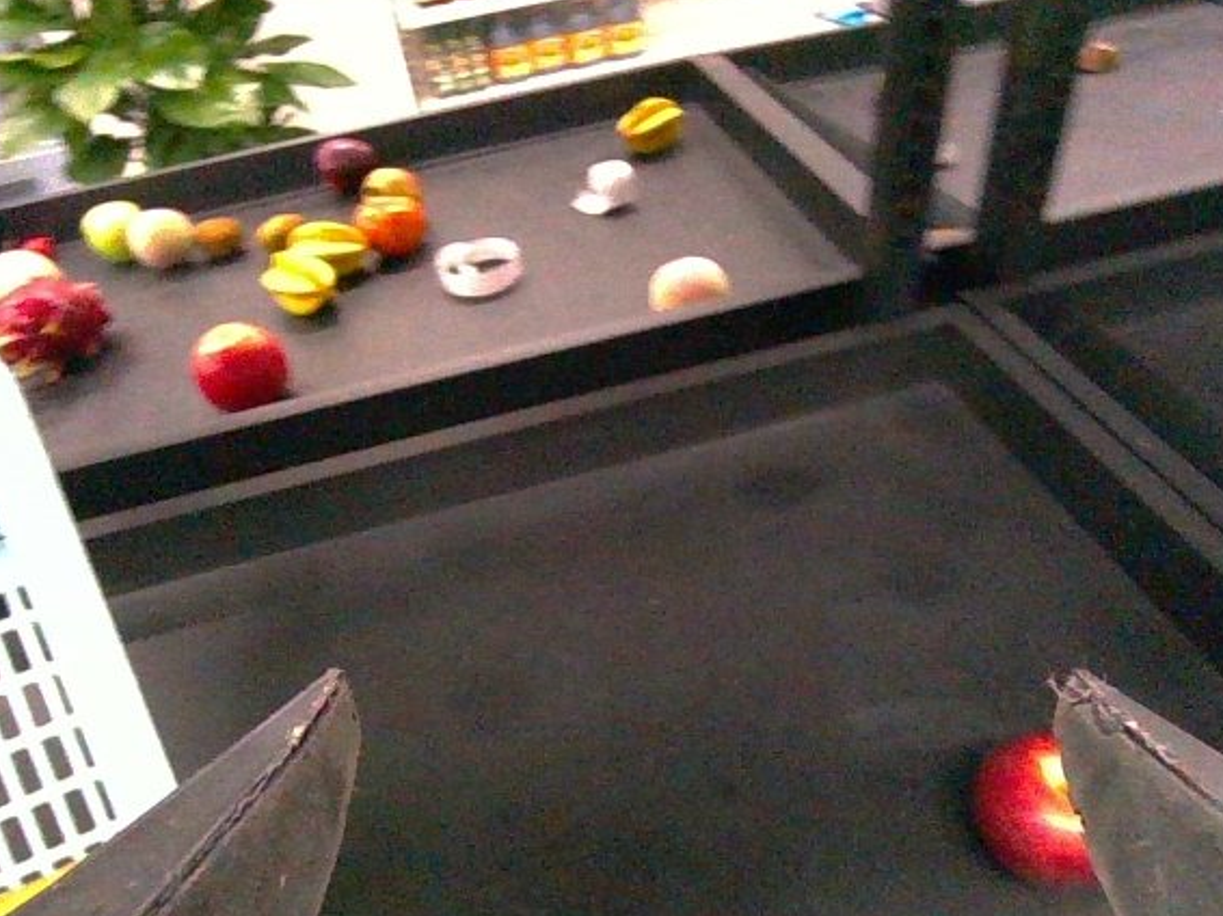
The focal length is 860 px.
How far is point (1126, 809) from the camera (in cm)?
8.6
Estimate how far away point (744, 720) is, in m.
0.582
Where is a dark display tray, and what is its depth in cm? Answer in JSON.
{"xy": [688, 638], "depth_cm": 63.4}
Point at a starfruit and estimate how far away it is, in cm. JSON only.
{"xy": [649, 126], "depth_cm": 118.8}
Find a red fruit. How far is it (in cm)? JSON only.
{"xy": [48, 325], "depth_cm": 98.3}
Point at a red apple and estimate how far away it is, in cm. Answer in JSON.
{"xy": [1029, 822], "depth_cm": 45.4}
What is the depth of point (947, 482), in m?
0.712
